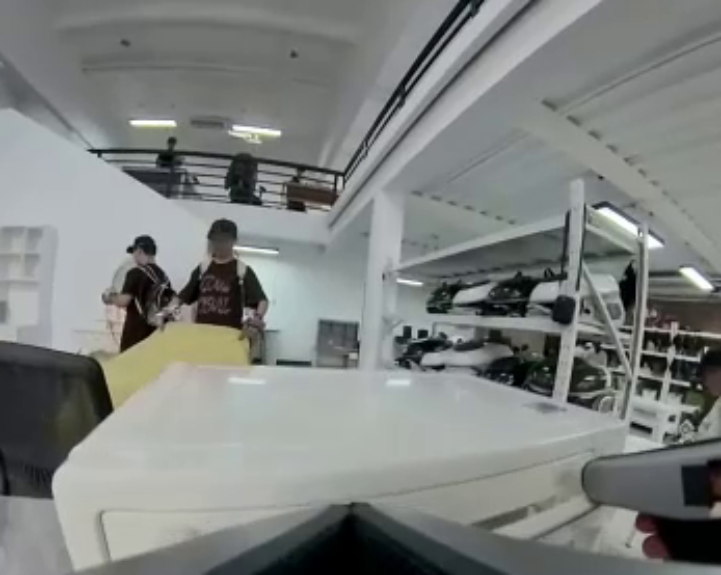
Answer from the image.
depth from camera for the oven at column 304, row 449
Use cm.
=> 13.1 cm
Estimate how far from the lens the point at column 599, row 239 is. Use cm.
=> 131.9 cm
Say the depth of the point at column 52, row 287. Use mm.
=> 2547 mm
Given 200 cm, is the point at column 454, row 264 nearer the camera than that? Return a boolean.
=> false
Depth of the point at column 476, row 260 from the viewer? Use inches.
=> 86.3 in
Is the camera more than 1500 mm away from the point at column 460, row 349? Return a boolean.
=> true
